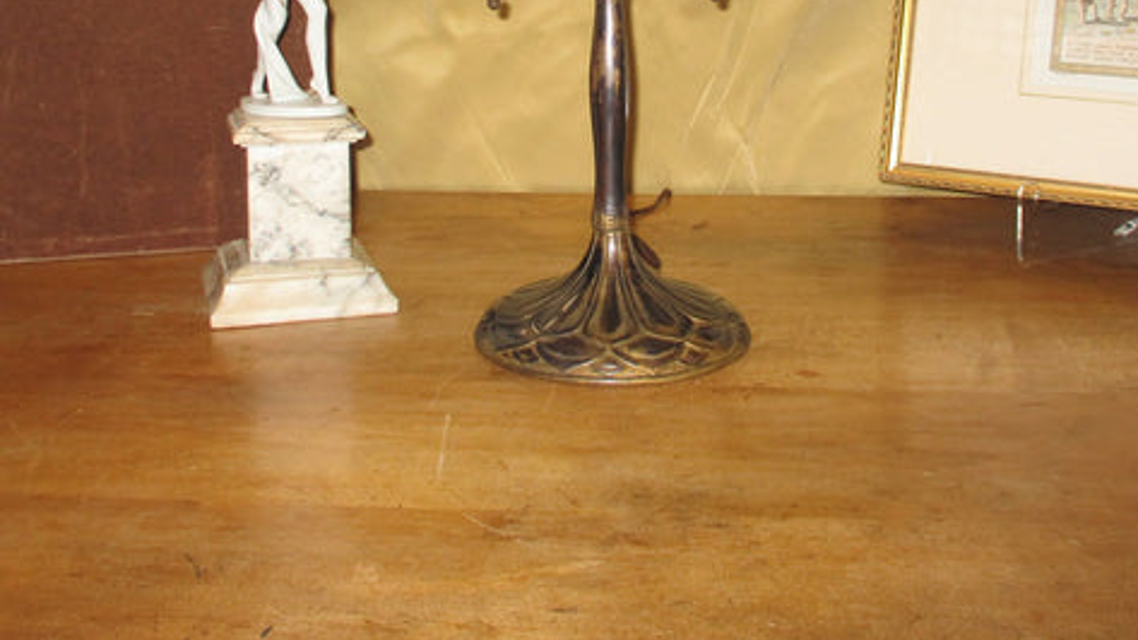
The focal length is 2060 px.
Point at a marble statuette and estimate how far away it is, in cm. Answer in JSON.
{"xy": [292, 145], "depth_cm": 143.6}
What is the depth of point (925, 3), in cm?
162.2
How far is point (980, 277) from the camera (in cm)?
151.8
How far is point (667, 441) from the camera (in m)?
1.222
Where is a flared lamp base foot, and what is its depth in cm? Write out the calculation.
Location: (612, 328)
Endpoints: (477, 326), (747, 328)
Size in the image = √((747 − 477)² + (328 − 326)²) = 270 px
Actual size ≈ 17.6 cm
Depth = focal length × actual size ÷ size in the image = 2060 × 17.6 ÷ 270 = 134.3 cm
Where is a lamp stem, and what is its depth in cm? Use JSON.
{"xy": [612, 263], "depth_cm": 137.2}
